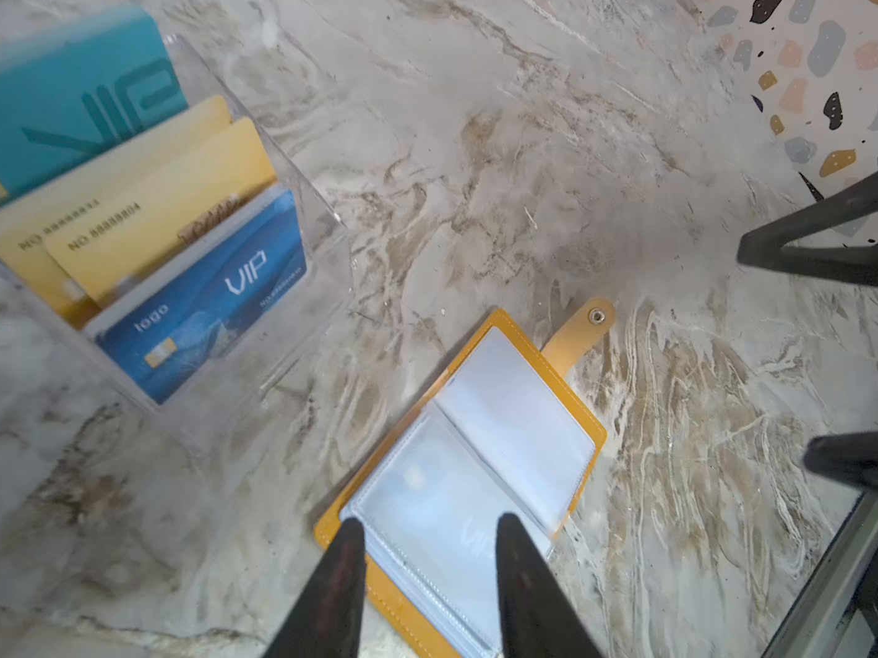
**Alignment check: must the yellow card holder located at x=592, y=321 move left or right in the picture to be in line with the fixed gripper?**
Left.

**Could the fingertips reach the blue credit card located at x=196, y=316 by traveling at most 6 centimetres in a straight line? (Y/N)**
N.

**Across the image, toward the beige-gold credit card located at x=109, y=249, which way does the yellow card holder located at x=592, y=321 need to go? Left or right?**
Left.

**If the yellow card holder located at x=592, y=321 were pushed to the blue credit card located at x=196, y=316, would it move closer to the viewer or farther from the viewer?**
Closer.

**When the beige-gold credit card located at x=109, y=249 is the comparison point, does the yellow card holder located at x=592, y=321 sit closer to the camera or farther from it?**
Farther.

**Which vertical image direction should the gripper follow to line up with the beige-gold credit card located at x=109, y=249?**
Up.

